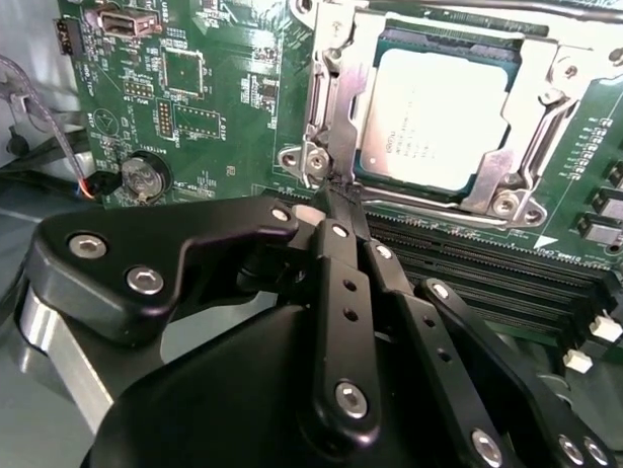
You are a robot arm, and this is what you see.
[request] Please tell me the depth of the spot at (151,191) as seen from the camera.
[reply] 0.182 m
[request] does the spot at (147,34) sit further than 0.3 m away from the lens
Write 1 for yes and 0 for no.
[reply] 0
[request] The spot at (404,151) nearer to the lens than the spot at (433,349)? Write 1 for yes and 0 for no.
[reply] 0
[request] Between the spot at (299,53) and the spot at (162,315), which is nearer the lens?
[reply] the spot at (162,315)
[request] What is the distance between the camera and the spot at (588,321)?
[reply] 0.152 m
[request] Give an estimate of the distance between the spot at (151,191) and the spot at (299,53).
[reply] 0.093 m
